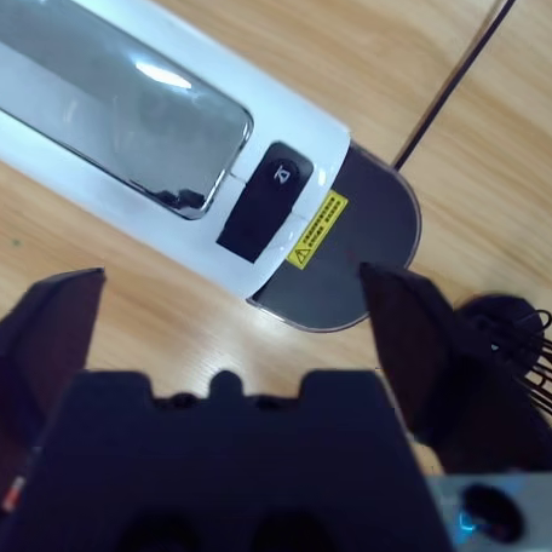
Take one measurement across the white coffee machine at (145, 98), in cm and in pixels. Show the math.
True size ≈ 9.0 cm
Edge pixels: (82, 206), (188, 25)
Size in pixels = √((188 - 82)² + (206 - 25)²) = 210 px
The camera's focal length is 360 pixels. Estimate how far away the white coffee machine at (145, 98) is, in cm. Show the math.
Depth = focal length · true size / size in pixels = 360 · 9.0 / 210 = 15.4 cm
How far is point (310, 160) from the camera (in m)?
0.144
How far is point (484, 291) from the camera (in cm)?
37.8
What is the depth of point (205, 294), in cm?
38.2
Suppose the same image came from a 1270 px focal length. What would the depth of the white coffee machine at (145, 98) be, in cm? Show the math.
Depth = focal length · true size / size in pixels = 1270 · 9.0 / 210 = 54.4 cm
